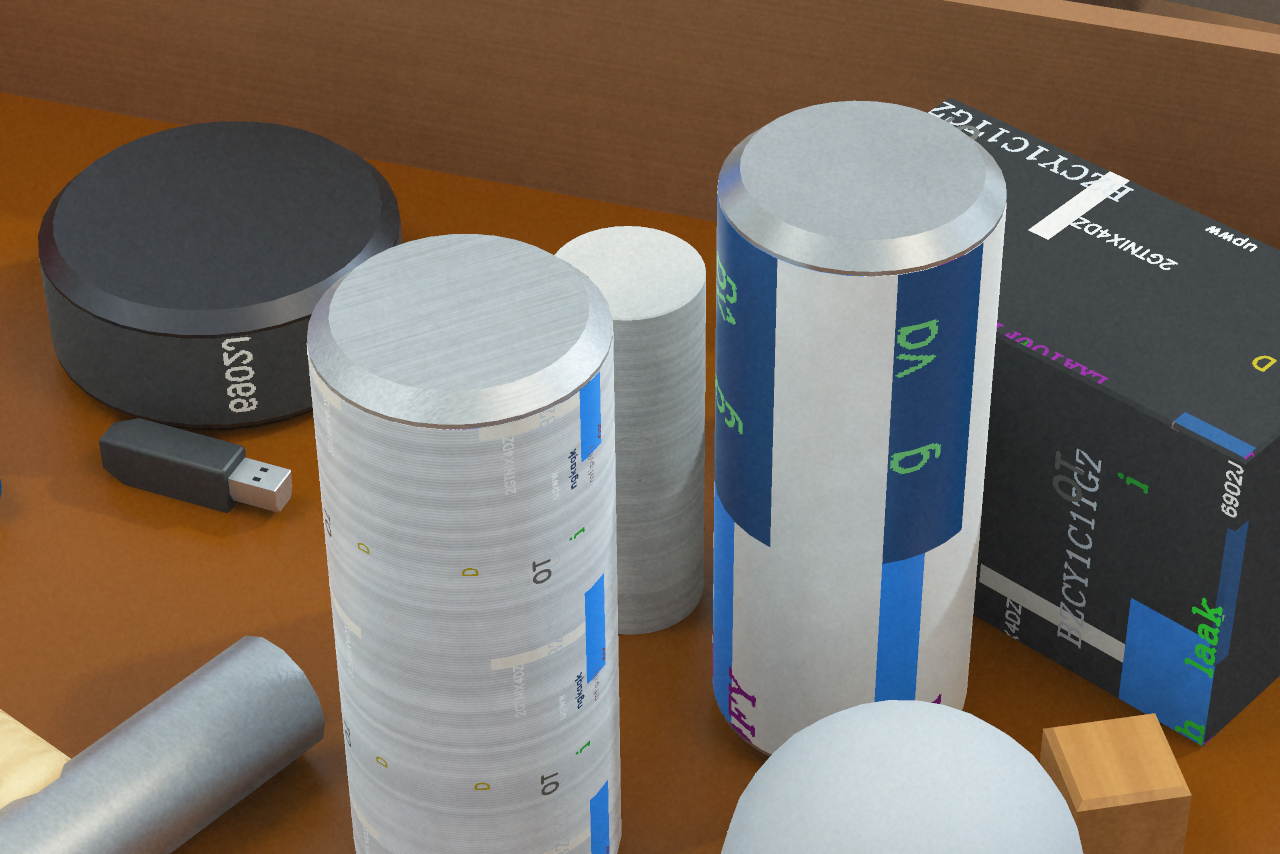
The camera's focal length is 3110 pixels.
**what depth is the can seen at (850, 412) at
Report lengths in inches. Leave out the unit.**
22

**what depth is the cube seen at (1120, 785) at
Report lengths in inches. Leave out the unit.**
24

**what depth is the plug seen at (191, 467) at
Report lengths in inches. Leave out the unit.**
27

